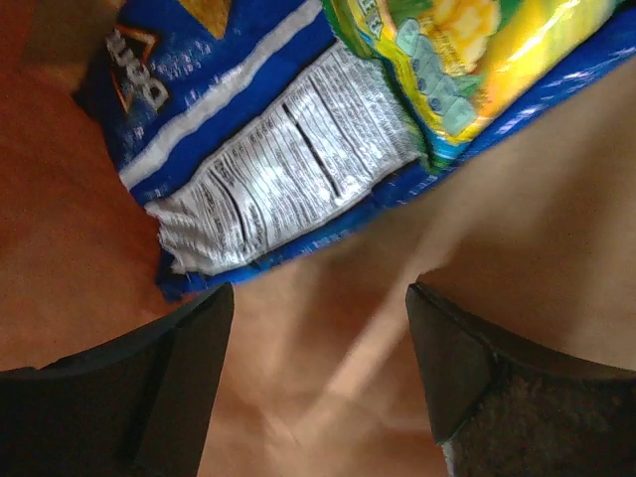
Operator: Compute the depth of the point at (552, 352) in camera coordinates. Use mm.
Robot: About 80mm.
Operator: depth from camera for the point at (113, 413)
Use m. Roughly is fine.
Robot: About 0.07m.
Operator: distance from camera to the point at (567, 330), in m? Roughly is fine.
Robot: About 0.12m.
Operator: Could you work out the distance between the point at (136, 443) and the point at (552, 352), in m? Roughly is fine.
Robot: About 0.08m.
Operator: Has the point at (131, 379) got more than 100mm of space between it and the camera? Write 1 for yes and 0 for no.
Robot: 0
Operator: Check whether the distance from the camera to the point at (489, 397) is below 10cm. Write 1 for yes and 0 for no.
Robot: 1
